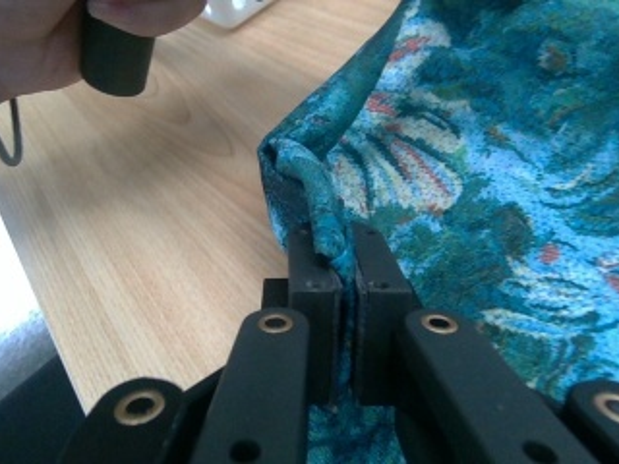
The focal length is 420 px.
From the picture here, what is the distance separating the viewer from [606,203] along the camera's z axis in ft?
0.342

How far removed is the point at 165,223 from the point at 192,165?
0.103ft

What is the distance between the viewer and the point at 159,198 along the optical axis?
18.1 cm

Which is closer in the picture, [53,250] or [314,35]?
[53,250]

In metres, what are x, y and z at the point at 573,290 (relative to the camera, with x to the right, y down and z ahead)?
(0.059, 0.013, 0.096)

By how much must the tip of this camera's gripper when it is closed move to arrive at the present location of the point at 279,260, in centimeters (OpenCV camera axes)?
(-1.6, 0.3, 3.6)

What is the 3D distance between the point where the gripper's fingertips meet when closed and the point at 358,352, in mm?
40

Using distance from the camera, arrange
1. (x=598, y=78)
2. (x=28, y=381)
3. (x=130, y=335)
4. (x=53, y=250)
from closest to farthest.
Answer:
(x=598, y=78) < (x=130, y=335) < (x=53, y=250) < (x=28, y=381)

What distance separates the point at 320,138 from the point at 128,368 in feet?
0.323

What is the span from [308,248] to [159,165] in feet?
0.420

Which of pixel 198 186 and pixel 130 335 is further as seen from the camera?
pixel 198 186

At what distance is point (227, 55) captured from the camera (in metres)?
0.232

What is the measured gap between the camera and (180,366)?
135mm

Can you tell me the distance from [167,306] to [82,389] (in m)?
0.038

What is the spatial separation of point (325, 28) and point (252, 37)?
0.043m

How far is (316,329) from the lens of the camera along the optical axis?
7.7 cm

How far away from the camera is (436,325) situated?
7.1 cm

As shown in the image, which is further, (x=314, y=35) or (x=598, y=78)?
(x=314, y=35)

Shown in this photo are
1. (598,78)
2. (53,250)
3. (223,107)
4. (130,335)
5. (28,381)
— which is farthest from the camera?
(28,381)

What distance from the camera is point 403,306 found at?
74mm

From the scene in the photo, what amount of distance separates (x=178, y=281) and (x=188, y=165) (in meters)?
0.060

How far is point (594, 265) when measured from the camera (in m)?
0.097

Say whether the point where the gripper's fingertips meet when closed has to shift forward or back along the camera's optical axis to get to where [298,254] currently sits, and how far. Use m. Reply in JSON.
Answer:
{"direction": "back", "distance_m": 0.023}

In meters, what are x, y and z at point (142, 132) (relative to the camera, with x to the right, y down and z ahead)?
(-0.085, -0.051, 0.211)

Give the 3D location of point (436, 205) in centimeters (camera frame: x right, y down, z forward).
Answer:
(3.5, -0.7, 11.7)

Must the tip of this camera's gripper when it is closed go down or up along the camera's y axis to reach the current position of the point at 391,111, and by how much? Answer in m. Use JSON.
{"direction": "up", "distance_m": 0.044}

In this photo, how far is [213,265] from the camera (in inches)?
6.07
